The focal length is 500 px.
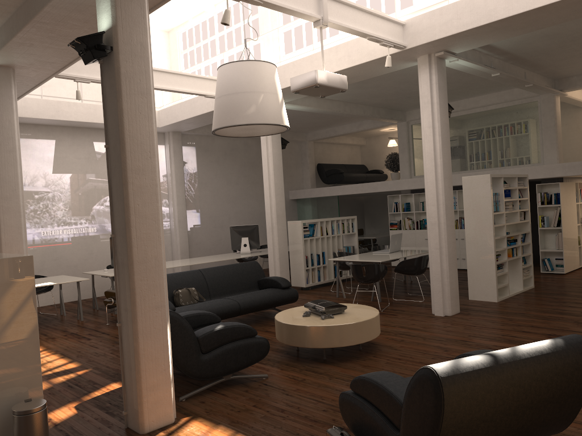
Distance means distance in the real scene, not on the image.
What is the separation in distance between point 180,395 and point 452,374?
4.02 meters

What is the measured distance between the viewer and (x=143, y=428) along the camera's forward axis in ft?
17.0

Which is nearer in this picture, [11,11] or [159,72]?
[11,11]

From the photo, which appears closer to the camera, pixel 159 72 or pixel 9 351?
pixel 9 351

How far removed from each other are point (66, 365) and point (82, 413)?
228cm

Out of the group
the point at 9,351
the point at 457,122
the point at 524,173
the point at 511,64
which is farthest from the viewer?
the point at 457,122

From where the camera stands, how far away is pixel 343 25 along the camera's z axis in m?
7.85

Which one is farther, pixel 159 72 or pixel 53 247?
pixel 53 247

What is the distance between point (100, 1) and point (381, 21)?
5.02 meters

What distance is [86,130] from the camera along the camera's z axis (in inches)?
582

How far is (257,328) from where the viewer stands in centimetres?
960

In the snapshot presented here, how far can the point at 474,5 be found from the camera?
26.7 ft

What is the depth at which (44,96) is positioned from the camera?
46.0ft

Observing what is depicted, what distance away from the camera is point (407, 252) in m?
12.7

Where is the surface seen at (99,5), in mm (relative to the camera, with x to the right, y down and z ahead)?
(-2009, -2230, 5294)

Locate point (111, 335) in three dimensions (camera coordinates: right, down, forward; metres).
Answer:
(-3.49, 2.28, 9.80)

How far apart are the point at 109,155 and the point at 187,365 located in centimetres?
261

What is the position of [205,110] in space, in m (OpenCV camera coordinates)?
(-2.32, -2.90, 13.65)

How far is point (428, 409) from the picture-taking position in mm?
3309

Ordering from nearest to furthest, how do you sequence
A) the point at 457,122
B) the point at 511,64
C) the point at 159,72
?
1. the point at 159,72
2. the point at 511,64
3. the point at 457,122

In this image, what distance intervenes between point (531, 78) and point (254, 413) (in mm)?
11206

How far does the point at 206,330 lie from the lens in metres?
6.24

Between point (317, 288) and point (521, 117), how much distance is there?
780 cm
